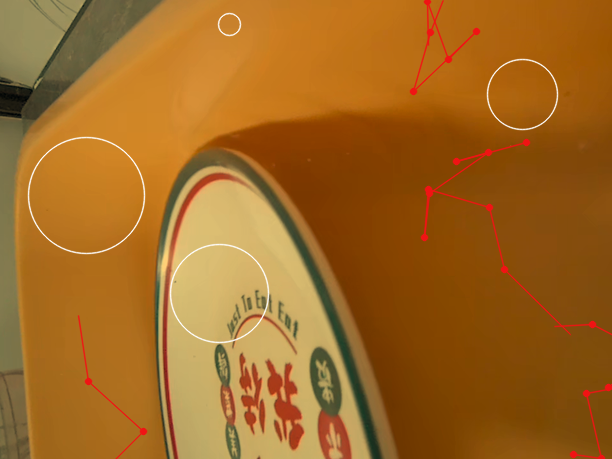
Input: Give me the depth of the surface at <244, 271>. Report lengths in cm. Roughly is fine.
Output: 16 cm
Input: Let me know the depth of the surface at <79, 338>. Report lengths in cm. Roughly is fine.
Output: 22 cm
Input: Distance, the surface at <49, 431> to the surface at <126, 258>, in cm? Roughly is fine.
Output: 8 cm
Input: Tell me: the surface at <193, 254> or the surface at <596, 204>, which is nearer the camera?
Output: the surface at <596, 204>
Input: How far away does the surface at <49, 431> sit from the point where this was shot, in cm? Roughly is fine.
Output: 22 cm
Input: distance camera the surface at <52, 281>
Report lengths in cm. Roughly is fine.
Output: 22 cm
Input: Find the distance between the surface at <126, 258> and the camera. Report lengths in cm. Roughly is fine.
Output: 23 cm
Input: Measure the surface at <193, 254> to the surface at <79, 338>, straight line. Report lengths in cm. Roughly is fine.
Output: 8 cm
